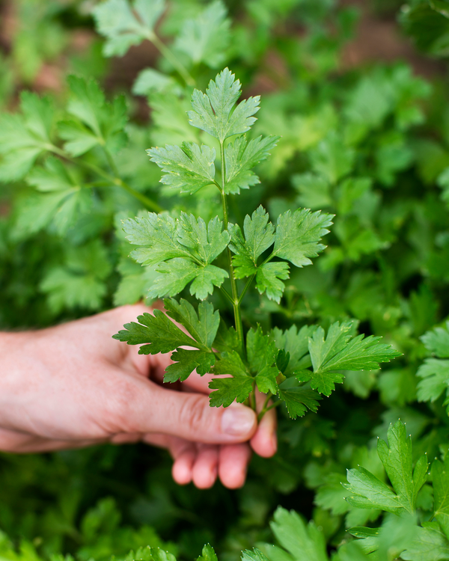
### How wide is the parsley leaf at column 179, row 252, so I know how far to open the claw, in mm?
roughly 44 mm

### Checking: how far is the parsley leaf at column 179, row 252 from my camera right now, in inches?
About 11.7 in from the camera.

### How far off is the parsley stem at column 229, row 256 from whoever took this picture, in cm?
Approximately 30.2 cm.

